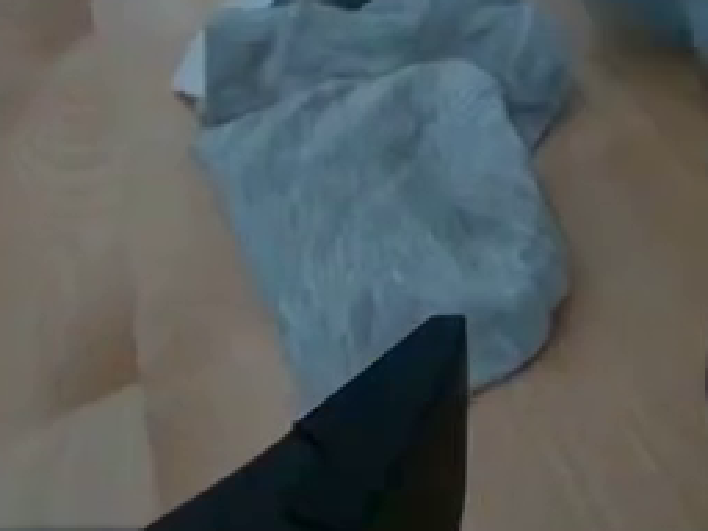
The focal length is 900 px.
<question>Depth reading at pixel (200, 139)? Reply in plain English.</question>
<answer>Pixel (200, 139) has a depth from the camera of 236 mm.</answer>
<question>What's the range from the camera to pixel (308, 264)? Reply in plain English.</question>
<answer>From the lens, pixel (308, 264) is about 200 mm away.</answer>
<question>From where this photo was taken, how far away is pixel (432, 468)? Reply in plain English.</question>
<answer>From the viewpoint of this photo, pixel (432, 468) is 81 mm away.</answer>
<question>How far is it from pixel (37, 369) over to pixel (277, 76)? Reply in plain English.</question>
<answer>The straight-line distance between pixel (37, 369) and pixel (277, 76) is 87 mm.</answer>
<question>Distance, pixel (338, 277) to pixel (432, 468)? Reply in plain English.</question>
<answer>Measured in 3D, the distance from pixel (338, 277) to pixel (432, 468) is 115 mm.</answer>
<question>What's the depth of pixel (277, 76) in this frame? Reply in plain English.</question>
<answer>The distance from the camera to pixel (277, 76) is 224 mm.</answer>
